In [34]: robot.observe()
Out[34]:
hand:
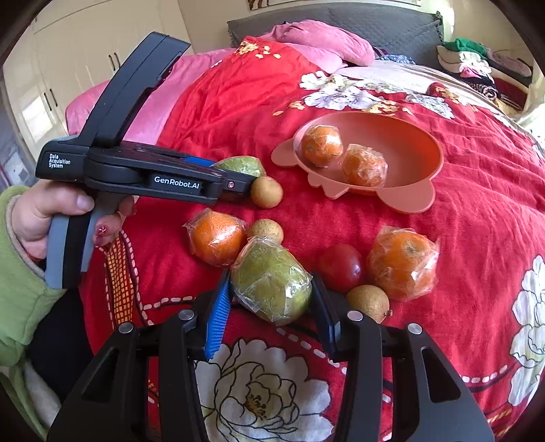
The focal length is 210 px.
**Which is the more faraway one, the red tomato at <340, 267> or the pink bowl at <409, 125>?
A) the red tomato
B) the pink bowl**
B)

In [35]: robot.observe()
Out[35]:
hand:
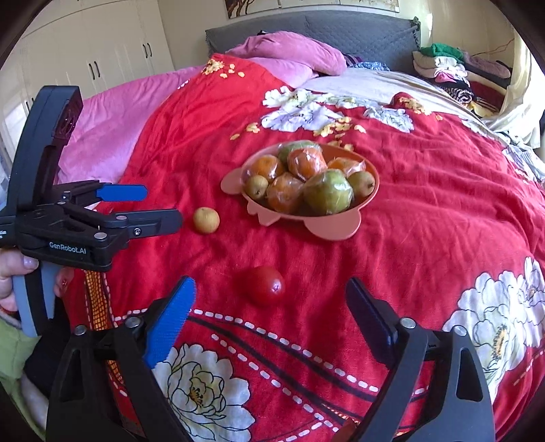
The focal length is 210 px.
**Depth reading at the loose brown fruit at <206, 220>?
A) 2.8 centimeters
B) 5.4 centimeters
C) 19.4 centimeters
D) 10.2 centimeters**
C)

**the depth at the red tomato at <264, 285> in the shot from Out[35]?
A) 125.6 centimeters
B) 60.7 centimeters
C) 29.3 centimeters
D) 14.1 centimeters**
D)

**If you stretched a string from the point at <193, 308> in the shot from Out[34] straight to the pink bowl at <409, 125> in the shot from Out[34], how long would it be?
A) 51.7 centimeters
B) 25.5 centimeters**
B)

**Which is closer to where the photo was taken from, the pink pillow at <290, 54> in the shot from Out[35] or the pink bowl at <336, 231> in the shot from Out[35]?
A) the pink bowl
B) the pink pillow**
A)

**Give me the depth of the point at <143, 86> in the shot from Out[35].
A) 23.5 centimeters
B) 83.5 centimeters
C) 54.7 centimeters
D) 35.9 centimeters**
D)

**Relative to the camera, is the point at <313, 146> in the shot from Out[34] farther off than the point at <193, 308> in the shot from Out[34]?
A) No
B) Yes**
B)

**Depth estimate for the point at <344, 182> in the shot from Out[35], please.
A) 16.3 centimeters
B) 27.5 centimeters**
A)

